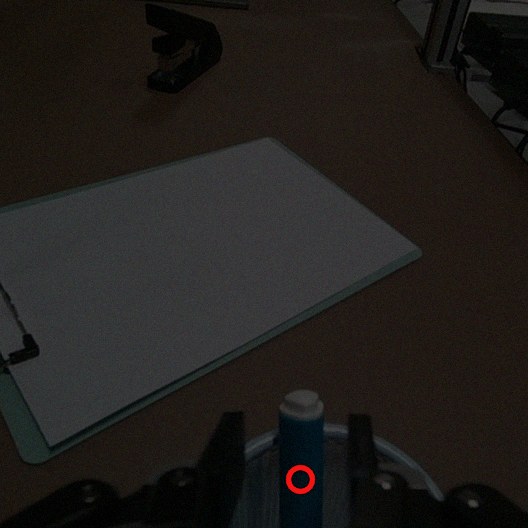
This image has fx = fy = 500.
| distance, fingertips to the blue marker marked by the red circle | 1 cm |
